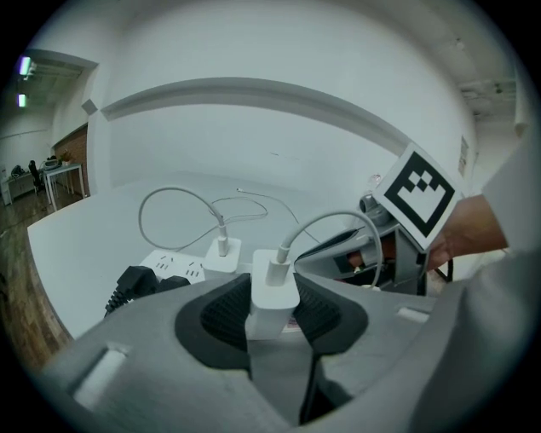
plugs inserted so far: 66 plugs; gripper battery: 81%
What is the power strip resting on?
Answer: The white table
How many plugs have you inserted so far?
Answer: I have inserted 66 plugs so far.
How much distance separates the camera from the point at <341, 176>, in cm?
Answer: 100.6
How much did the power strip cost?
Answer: Can't tell from the photo
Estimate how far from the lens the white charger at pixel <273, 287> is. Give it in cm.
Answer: 8.4
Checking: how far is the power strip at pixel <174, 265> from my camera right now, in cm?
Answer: 13.4
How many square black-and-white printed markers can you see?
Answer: One
